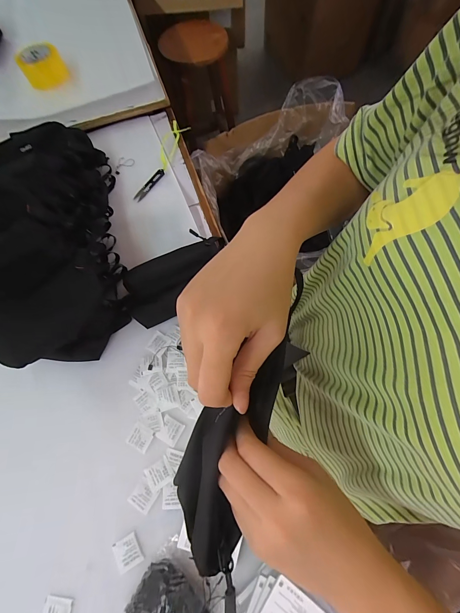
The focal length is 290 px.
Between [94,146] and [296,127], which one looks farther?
[296,127]

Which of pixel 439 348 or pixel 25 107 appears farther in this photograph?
pixel 25 107

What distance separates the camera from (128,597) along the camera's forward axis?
0.422m

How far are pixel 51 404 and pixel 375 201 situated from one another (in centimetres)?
60.0

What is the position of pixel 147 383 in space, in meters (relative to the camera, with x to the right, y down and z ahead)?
(-0.150, 0.139, 0.532)

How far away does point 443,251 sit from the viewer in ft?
0.565

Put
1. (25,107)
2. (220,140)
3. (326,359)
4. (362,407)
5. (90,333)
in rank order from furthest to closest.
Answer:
(220,140) → (25,107) → (90,333) → (326,359) → (362,407)

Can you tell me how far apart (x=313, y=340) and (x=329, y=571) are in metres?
0.184

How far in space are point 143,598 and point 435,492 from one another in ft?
1.432

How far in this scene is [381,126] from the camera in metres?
0.249

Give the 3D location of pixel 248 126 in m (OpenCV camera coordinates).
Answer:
(0.068, -0.639, 1.046)

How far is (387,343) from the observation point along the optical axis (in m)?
0.207

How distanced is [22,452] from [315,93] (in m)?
1.290

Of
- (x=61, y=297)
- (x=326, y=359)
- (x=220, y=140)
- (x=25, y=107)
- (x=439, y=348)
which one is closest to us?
(x=439, y=348)

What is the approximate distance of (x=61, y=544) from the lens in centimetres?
46.2

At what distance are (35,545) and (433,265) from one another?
0.653 meters

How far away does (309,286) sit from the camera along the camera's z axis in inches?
13.19

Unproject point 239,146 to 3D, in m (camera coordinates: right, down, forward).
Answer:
(0.035, -0.590, 1.083)

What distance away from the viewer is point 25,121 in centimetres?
72.2

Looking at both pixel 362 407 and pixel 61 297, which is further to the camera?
pixel 61 297

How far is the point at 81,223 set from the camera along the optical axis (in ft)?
1.810

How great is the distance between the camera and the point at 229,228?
112.1 cm

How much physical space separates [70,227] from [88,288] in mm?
119
